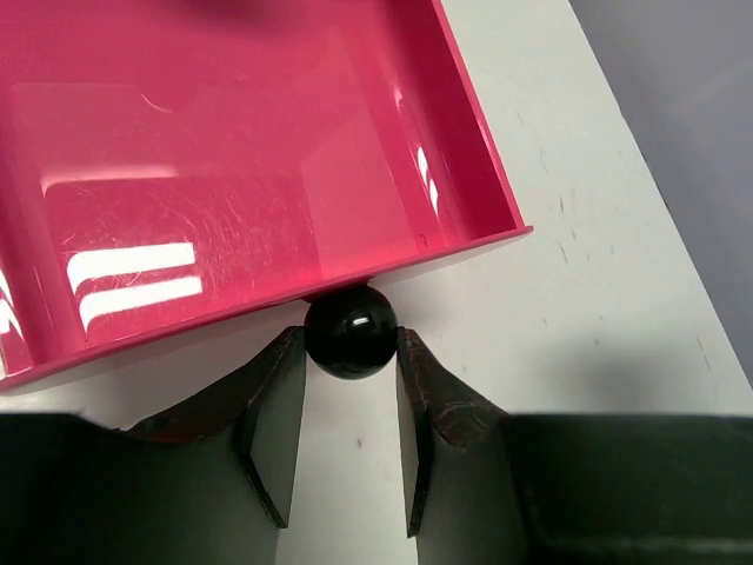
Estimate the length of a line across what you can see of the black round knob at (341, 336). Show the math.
True size ≈ 2.8 cm
Edges: (306, 345), (396, 323)
Size in the image = √((396 − 306)² + (345 − 323)²) = 93 px
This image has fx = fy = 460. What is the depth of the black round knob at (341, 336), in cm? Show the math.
Distance = focal length × true size ÷ size in the image = 460 × 2.8 ÷ 93 = 13.8 cm
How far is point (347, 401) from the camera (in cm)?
22.4
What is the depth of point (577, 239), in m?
0.358
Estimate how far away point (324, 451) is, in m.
0.210
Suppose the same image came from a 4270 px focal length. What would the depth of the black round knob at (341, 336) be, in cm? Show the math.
Distance = focal length × true size ÷ size in the image = 4270 × 2.8 ÷ 93 = 128.6 cm
